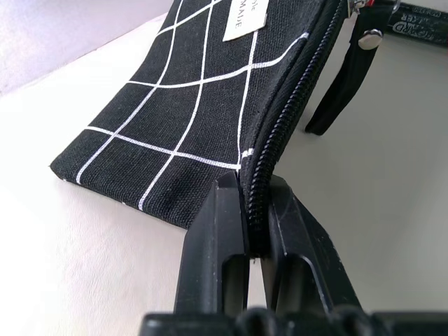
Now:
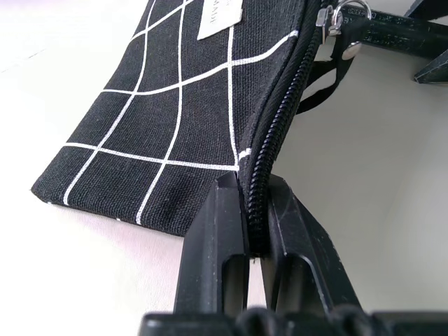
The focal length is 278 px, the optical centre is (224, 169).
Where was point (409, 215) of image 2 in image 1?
[438, 188]
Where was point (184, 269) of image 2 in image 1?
on the gripper
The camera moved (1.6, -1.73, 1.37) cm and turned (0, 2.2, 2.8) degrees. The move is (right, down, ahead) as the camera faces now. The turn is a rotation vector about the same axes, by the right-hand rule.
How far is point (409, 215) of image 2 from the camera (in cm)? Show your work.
In image 1: (438, 188)
Lens distortion: small
Corrected for the turn = (438, 188) rotated by (0, -2.2, -2.8) degrees = (422, 178)
Shift in y = 178 - 215 = -37 px
Pixels from centre = 178 - 169 = 9 px
Depth = (focal length × move down - pixels from centre × move ahead) / shift = (278 × (-1.73) - 9 × 1.37) / (-37) = (-480.94 - 12.33) / (-37) = -493.27 / (-37) = 13.3 cm
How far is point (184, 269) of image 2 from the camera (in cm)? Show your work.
In image 1: it moves with the camera, so can't triangulate
Depth ≈ 6.2 cm
